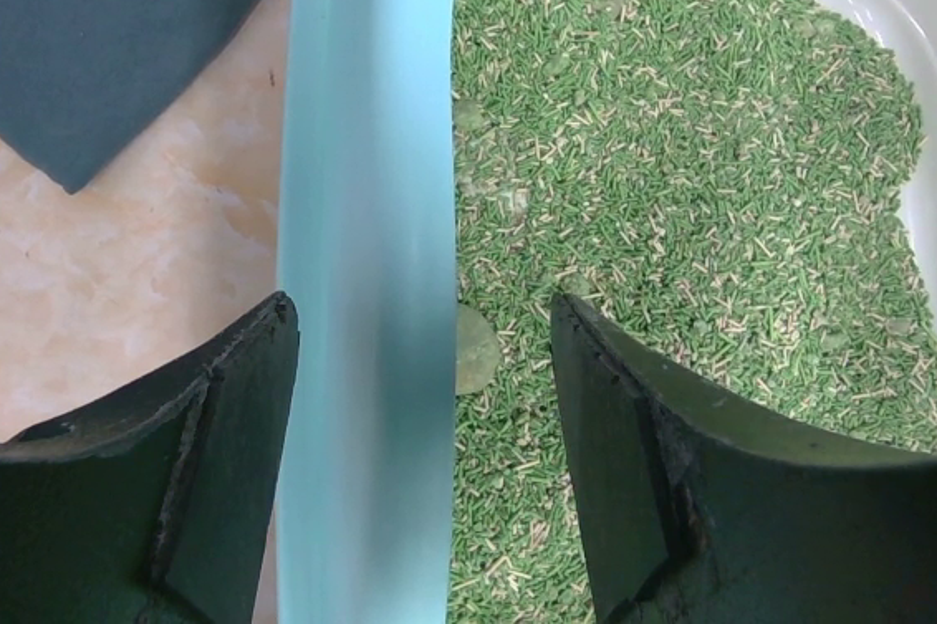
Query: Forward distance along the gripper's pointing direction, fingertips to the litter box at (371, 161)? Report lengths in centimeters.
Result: 2.1cm
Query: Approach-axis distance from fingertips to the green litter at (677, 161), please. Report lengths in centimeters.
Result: 13.9cm
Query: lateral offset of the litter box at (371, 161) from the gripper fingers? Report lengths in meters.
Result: left 0.012m
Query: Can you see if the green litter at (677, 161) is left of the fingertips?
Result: no
